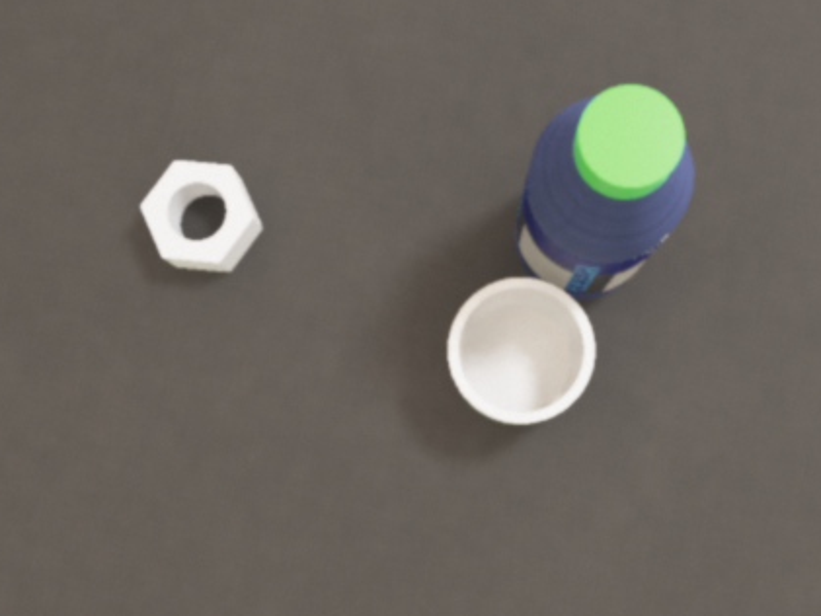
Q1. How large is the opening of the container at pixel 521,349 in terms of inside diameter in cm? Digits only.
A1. 4.7

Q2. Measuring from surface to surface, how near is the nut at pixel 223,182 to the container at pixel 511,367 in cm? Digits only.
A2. 9.1

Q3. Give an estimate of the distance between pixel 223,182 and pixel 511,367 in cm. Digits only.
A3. 13.5

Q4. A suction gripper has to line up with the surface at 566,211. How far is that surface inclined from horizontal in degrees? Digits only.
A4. 63

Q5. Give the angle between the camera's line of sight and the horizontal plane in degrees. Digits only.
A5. 81

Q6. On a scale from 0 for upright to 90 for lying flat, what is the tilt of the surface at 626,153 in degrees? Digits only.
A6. 90

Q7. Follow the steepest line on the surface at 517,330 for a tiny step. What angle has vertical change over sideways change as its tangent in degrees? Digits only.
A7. 0

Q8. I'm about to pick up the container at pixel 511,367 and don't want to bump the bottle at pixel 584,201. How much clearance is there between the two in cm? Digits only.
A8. 0.4

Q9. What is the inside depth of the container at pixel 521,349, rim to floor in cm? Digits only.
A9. 3.4

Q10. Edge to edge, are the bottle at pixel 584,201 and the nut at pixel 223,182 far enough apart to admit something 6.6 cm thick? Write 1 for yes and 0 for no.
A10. 1

